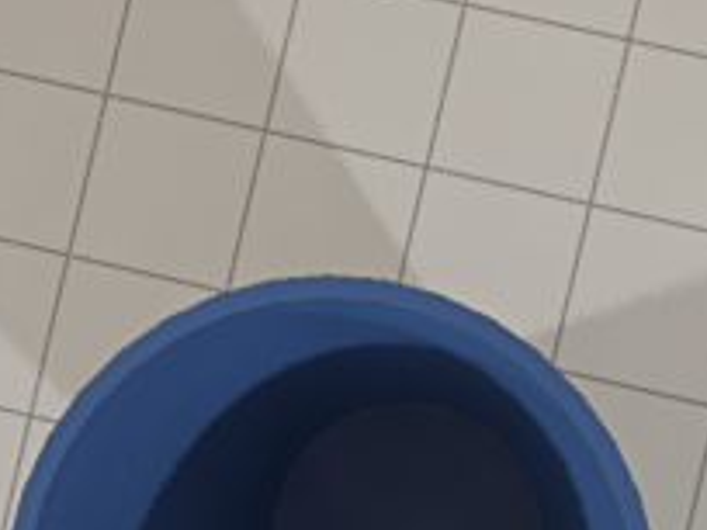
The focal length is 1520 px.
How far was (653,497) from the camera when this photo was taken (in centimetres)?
29.7

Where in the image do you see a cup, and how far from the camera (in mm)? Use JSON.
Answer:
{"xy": [327, 521], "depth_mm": 302}

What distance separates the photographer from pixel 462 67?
311mm

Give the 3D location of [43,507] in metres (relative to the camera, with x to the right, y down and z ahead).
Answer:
(-0.041, 0.032, 0.202)

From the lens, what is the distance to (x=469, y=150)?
309 millimetres

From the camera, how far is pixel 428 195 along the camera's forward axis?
1.015 feet

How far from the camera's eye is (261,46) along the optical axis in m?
0.32

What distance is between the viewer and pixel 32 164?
0.32m

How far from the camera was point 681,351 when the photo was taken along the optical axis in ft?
0.98

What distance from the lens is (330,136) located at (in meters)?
0.31
